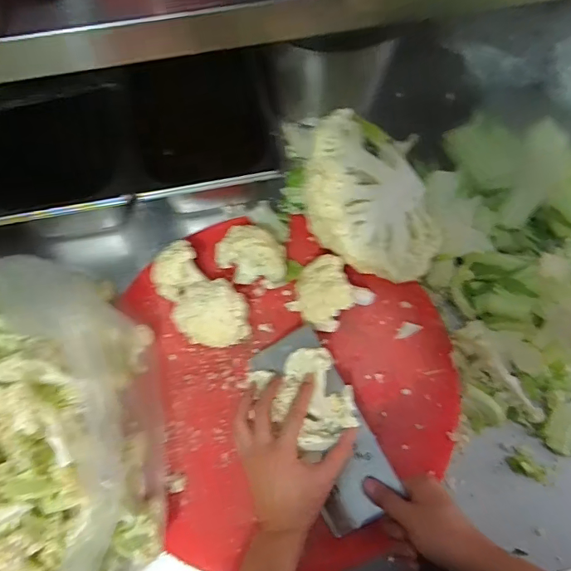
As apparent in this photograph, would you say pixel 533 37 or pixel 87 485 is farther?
pixel 533 37

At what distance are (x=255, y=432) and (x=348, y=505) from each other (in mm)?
126

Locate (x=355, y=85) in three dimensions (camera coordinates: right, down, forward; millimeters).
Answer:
(95, -272, 643)

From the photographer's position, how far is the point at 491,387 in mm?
552

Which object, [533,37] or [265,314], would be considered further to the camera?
[533,37]

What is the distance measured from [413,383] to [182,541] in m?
0.299

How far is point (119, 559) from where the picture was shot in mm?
441

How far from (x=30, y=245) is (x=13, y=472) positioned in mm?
277

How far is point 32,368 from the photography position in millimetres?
410

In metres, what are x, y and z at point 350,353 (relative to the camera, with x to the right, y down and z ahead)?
(0.077, 0.081, 0.557)

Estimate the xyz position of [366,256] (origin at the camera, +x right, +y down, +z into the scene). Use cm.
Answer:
(8.6, -3.1, 50.5)

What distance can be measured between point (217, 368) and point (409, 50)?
0.491 m

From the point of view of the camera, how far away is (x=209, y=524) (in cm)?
49.1

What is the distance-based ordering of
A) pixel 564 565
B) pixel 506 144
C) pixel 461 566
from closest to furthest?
pixel 461 566 → pixel 564 565 → pixel 506 144

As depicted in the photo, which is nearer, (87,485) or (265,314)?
(87,485)

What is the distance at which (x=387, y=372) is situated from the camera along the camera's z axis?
545mm

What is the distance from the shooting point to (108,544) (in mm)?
430

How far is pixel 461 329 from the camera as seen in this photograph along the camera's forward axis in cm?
54.7

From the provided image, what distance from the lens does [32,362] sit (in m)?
0.411

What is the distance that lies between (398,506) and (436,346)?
18.9 centimetres

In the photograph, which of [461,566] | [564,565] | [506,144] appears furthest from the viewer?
[506,144]

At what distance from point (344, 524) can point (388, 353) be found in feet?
0.619

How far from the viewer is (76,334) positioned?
451 mm
